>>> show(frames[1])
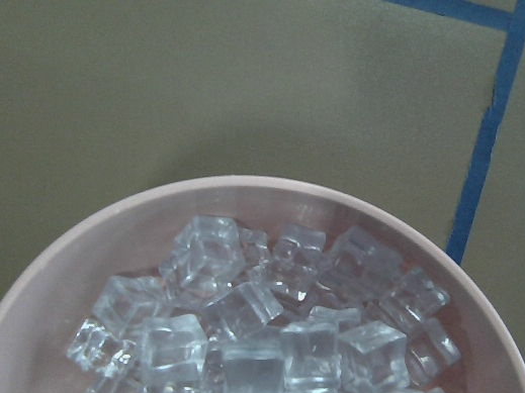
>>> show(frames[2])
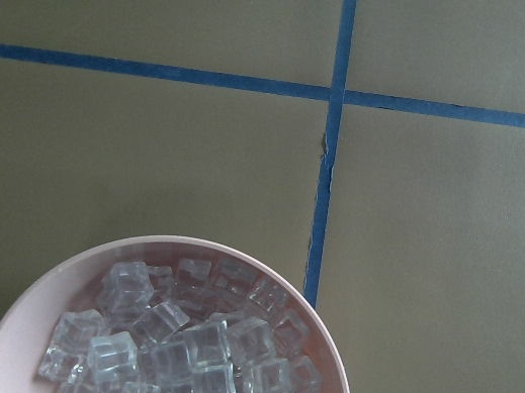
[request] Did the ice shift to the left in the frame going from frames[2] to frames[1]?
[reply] No
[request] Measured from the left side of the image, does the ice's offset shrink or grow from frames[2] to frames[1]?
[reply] Grow
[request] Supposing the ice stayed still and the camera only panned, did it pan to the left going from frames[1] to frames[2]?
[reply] No
